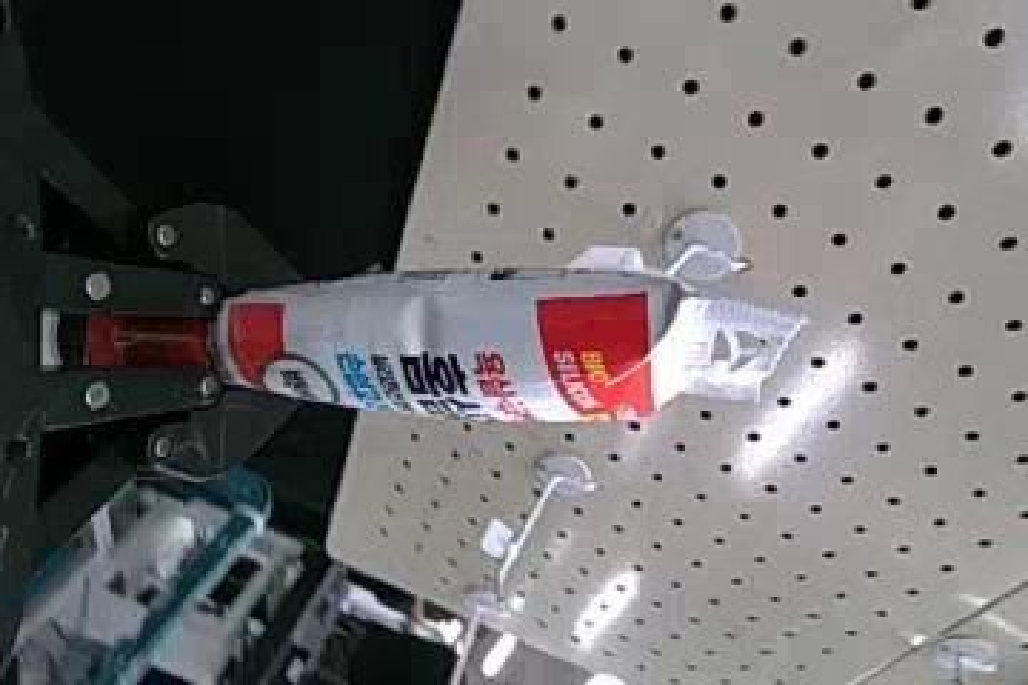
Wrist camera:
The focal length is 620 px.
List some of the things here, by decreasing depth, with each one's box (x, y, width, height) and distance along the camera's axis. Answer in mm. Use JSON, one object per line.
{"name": "white pegboard hook", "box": [931, 636, 68, 49], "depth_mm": 390}
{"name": "white pegboard hook", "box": [662, 211, 89, 69], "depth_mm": 276}

